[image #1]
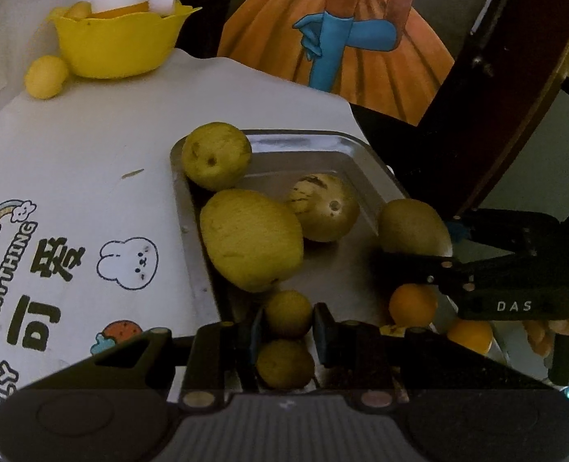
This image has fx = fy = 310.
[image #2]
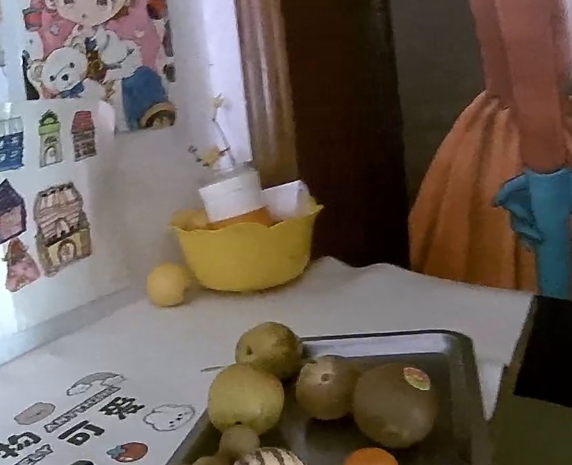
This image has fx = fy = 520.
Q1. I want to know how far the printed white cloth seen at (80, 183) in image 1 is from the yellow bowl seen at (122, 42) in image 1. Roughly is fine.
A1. Best guess: 0.20 metres.

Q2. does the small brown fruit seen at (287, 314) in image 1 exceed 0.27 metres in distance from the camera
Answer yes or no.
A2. No

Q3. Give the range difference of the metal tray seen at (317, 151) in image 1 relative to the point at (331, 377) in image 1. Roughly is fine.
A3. 0.15 metres more distance.

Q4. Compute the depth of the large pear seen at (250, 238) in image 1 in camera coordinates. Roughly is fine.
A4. About 0.15 metres from the camera.

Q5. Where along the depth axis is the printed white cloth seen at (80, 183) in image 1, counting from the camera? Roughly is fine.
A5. Roughly 0.19 metres.

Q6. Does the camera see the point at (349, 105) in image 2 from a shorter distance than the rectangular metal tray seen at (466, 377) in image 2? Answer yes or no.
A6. No

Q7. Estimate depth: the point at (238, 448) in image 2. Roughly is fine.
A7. I'd estimate 0.30 metres.

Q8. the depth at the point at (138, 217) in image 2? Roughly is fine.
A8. The point at (138, 217) in image 2 sits about 0.69 metres away.

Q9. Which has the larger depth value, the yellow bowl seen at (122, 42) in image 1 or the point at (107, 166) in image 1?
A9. The farther one is the yellow bowl seen at (122, 42) in image 1.

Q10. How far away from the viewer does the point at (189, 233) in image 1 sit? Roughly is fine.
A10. Around 0.18 metres.

